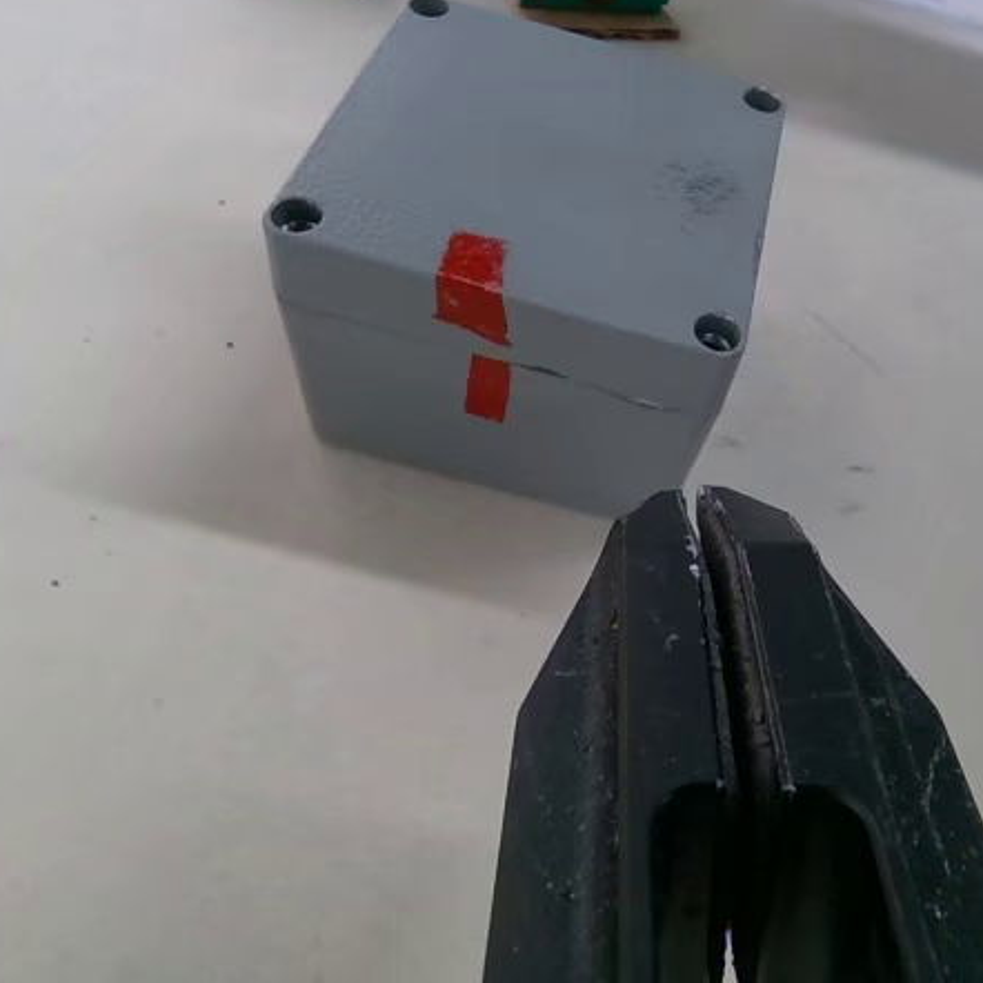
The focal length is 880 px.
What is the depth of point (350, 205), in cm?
13.4
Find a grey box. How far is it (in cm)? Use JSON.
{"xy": [512, 236], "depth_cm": 13.7}
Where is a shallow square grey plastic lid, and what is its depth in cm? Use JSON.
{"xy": [617, 161], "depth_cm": 15.1}
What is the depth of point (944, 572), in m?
0.18
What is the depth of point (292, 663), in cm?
14.6
